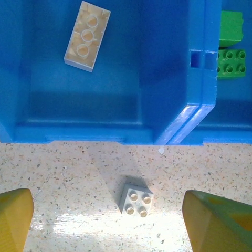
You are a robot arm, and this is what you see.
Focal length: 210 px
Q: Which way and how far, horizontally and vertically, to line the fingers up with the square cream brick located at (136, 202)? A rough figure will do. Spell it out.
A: Right: three centimetres, then down: eleven centimetres
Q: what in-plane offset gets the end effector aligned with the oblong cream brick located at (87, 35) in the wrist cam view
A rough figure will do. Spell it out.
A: Left: two centimetres, then up: six centimetres
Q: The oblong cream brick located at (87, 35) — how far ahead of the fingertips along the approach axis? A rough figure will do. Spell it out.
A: Seventeen centimetres
